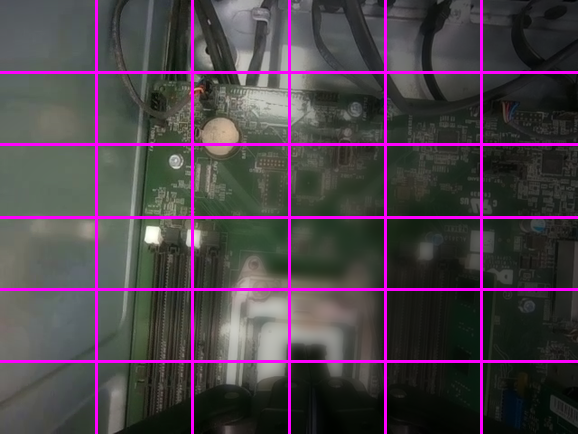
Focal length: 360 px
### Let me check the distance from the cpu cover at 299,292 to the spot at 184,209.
It comes to 0.075 meters.

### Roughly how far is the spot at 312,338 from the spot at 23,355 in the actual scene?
0.120 meters

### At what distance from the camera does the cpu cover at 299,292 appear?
Maybe 0.186 meters.

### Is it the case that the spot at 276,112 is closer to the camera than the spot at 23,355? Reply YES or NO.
NO

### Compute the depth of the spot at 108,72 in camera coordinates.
About 0.154 meters from the camera.

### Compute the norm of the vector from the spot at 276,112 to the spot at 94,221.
The distance is about 0.106 meters.

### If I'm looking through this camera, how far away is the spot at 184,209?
The depth is 0.193 meters.

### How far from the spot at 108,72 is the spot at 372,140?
About 0.131 meters.

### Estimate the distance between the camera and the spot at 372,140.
Close to 0.194 meters.

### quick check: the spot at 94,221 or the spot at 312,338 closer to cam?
the spot at 94,221

